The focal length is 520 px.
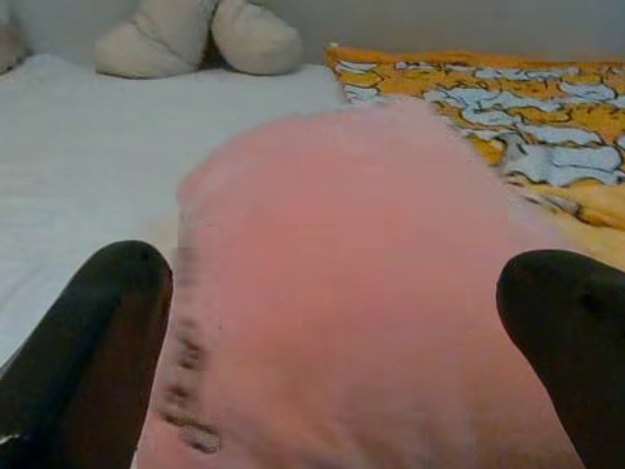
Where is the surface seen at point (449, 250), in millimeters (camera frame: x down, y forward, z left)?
(7, 234, -61)

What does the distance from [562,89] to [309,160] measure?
34.20 inches

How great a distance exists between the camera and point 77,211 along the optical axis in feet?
1.83

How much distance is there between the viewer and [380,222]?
9.98 inches

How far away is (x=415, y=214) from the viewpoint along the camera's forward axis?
256mm

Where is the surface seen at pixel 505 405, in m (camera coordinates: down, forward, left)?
(0.062, 0.191, -0.070)

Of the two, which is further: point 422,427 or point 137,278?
point 422,427

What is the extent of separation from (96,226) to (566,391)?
0.52 m

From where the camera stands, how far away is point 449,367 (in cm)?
19.6

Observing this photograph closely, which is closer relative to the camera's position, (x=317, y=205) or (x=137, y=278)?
(x=137, y=278)

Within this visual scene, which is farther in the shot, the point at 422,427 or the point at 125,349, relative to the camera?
the point at 422,427

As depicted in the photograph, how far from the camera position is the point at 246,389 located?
0.21m

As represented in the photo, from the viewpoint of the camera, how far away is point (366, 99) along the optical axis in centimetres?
93.8

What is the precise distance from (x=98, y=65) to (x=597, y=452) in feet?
3.94

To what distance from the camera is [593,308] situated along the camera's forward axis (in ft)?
0.26

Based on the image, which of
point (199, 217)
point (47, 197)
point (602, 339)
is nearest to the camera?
point (602, 339)

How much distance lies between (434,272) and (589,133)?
0.69 m

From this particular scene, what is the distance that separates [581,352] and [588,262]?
0.02m

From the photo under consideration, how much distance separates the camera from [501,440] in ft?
0.62

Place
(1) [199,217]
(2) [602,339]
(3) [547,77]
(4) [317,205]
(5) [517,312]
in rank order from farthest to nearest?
(3) [547,77] → (1) [199,217] → (4) [317,205] → (5) [517,312] → (2) [602,339]

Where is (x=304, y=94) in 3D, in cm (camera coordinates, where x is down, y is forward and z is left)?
(-26.8, 99.6, 1.5)

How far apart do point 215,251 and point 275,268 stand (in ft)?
0.15

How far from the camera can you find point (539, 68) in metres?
1.17
